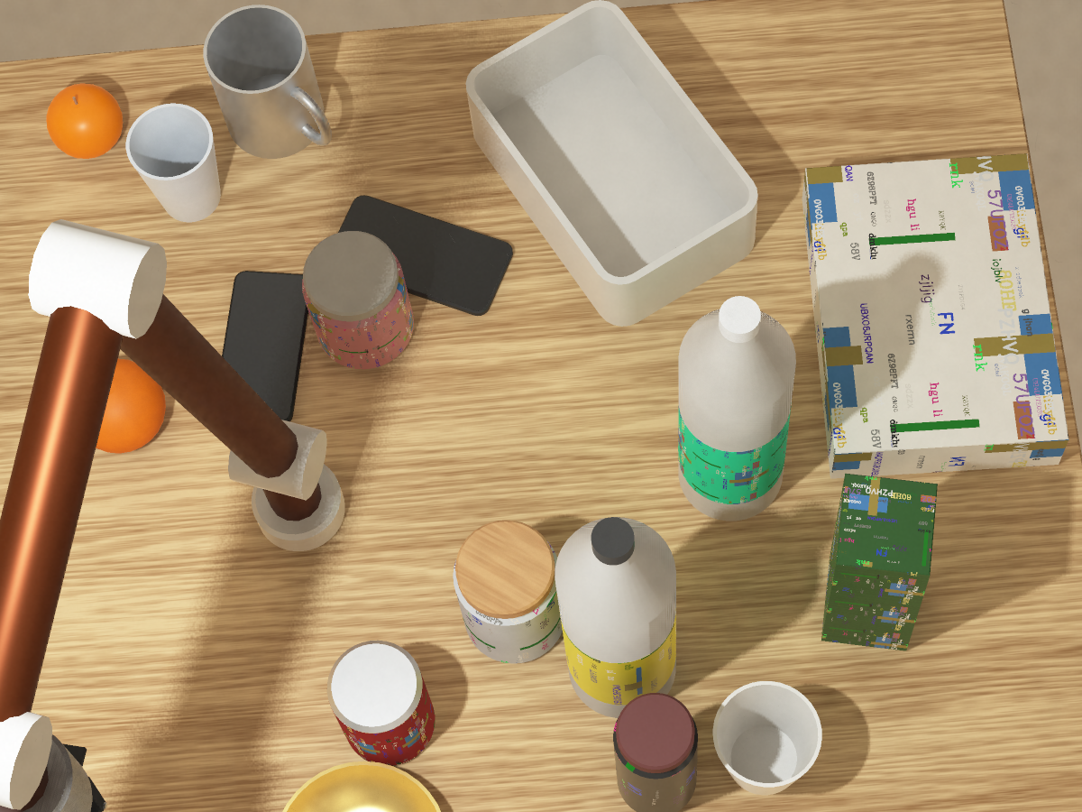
Seen from the camera, the mug at <261, 63> lies at a depth of 2.10 metres.
distance from pixel <874, 754> to the cup at <766, 736> is roughly 0.09 metres
The photo places the phone at <268, 336> at a depth of 2.01 metres.
The camera is separated from the cup at <766, 736> by 1.86 metres.
Seen from the camera, pixel <846, 458> lies at a depth of 1.90 metres.
The photo places pixel <755, 157> at a depth of 2.07 metres.
The distance from the camera to the can at <381, 702> is 1.77 metres.
